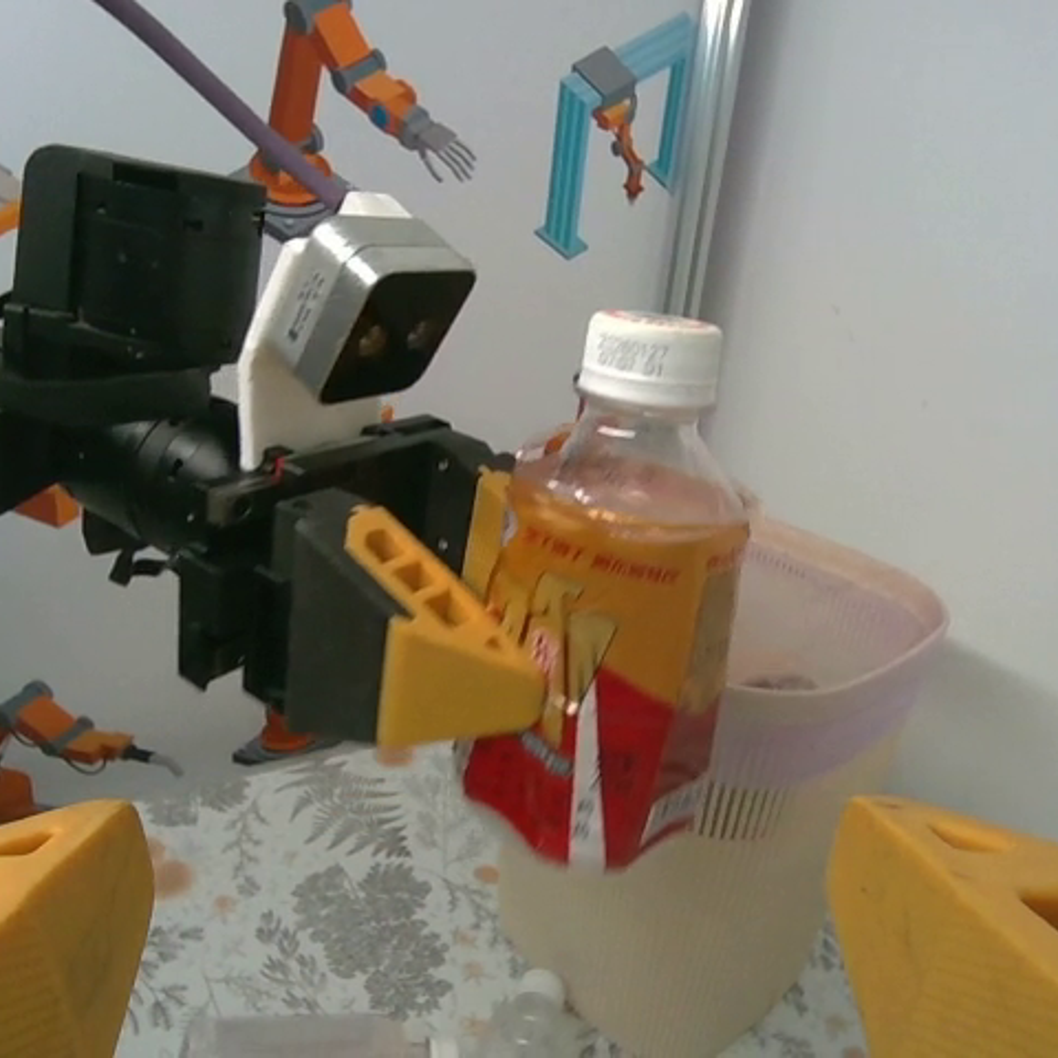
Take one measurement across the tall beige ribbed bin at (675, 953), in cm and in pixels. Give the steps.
Real size: about 35.9 cm
Edges: (576, 1005), (913, 578)
Size in the image = sqrt((913 - 576)^2 + (1005 - 578)^2) = 544 px
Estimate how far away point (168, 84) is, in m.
0.637
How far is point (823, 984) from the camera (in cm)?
63.1
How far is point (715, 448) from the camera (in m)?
0.964
